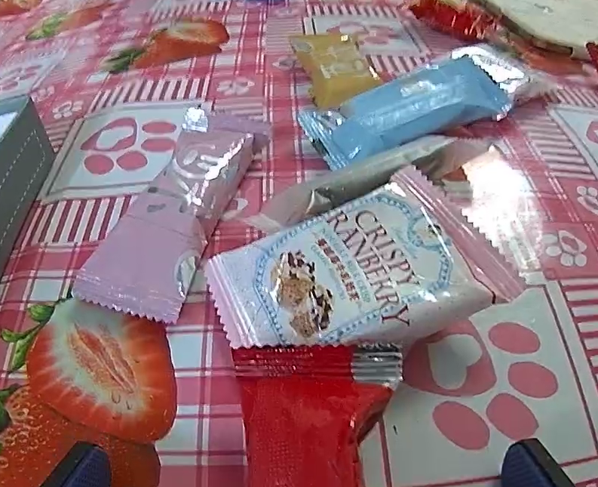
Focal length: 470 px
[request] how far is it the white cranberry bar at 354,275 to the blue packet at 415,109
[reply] approximately 9.7 cm
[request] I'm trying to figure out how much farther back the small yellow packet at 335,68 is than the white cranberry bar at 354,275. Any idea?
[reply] approximately 9.3 cm
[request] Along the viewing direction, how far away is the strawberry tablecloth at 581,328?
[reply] approximately 12.8 cm
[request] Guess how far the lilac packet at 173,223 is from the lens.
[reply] approximately 14.4 cm
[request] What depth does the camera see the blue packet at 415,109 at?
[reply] approximately 18.3 cm
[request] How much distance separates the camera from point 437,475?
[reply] approximately 10.1 cm
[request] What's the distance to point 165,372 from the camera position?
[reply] approximately 12.2 cm
